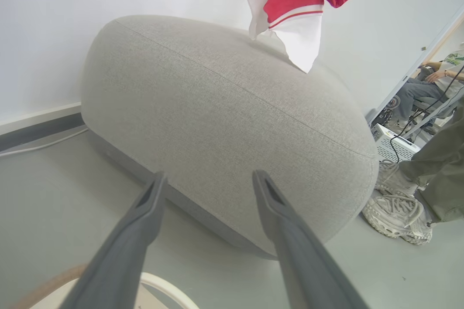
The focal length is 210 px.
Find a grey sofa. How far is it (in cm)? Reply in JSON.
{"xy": [217, 108], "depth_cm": 31.5}
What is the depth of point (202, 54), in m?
0.338
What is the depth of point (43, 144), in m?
0.525
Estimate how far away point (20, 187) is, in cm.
42.2
